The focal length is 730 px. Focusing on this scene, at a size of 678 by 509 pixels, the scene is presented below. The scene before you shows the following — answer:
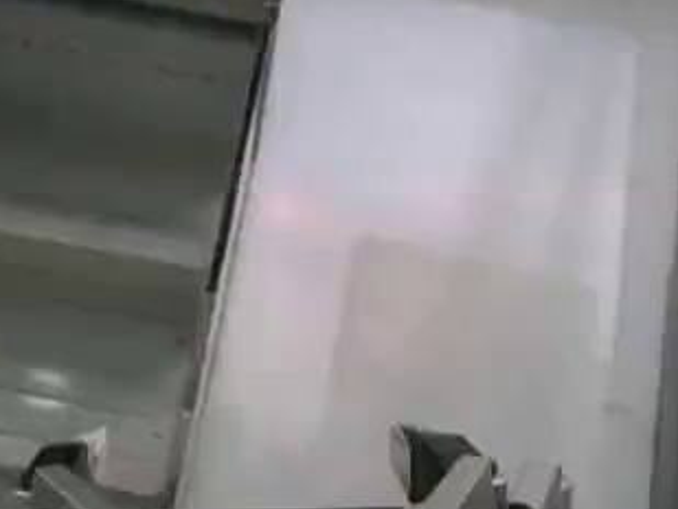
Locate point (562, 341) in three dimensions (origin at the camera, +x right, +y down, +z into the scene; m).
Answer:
(0.527, 0.211, 1.826)

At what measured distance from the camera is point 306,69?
6.192 feet

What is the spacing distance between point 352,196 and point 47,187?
0.722 meters

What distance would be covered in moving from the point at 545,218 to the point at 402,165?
37.7 centimetres

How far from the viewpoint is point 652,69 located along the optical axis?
2057mm

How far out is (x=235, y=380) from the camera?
1.611 metres

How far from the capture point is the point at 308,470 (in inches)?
63.04

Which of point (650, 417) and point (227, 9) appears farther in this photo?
point (650, 417)

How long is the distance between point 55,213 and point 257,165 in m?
0.716

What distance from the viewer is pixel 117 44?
49.42 inches

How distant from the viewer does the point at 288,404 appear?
5.361 ft

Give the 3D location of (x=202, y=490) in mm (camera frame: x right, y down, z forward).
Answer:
(-296, 508, 1519)

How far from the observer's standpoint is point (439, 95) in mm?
1937

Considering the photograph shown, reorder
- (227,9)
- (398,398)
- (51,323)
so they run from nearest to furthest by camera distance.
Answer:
(227,9)
(51,323)
(398,398)

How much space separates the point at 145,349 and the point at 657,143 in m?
1.406

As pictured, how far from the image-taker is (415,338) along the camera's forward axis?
1747 mm

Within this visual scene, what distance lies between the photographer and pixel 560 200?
191.7cm

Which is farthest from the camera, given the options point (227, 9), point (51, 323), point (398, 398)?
point (398, 398)

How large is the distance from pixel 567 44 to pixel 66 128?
1312 millimetres

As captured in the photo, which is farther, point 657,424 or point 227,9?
point 657,424

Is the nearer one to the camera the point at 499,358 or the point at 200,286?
the point at 200,286

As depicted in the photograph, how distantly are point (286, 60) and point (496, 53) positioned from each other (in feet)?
1.819

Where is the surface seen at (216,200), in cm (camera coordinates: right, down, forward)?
(-27.1, -11.5, 156.6)
